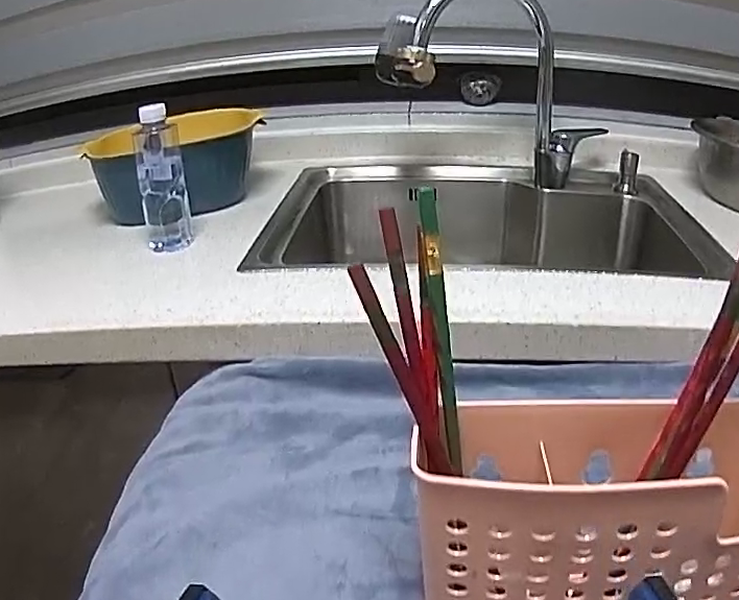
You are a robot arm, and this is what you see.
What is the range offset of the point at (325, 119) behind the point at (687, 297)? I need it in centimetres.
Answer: 51.8 cm
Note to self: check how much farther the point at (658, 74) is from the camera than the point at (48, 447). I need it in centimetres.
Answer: 32.5 cm
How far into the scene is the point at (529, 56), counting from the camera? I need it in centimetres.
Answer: 102.8 cm
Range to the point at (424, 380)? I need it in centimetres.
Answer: 29.5 cm
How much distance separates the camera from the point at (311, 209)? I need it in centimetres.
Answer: 94.8 cm
